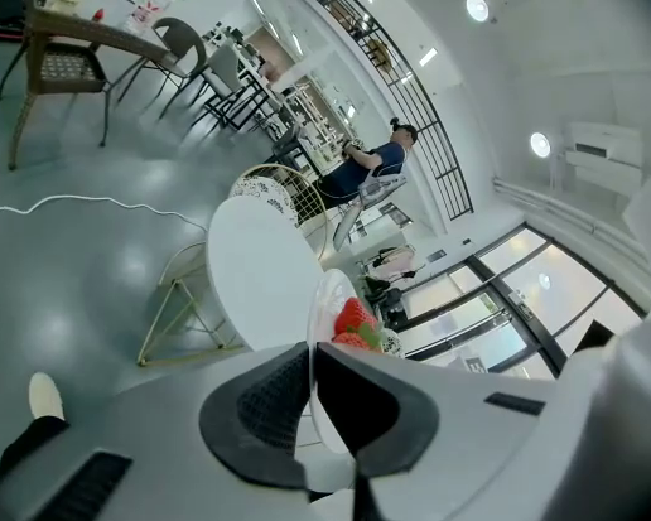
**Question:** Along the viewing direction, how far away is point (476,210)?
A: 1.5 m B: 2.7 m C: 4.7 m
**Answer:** C

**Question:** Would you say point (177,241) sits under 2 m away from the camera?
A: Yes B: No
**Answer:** A

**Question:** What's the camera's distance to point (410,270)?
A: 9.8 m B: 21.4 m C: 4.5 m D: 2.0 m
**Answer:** C

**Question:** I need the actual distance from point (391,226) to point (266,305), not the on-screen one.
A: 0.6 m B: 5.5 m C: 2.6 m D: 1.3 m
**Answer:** B

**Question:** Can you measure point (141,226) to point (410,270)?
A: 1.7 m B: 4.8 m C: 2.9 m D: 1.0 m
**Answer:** B

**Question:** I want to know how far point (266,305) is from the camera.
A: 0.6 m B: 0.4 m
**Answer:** B

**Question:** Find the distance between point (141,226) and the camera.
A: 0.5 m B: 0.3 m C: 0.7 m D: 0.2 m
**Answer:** C

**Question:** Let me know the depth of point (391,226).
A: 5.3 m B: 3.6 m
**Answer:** A

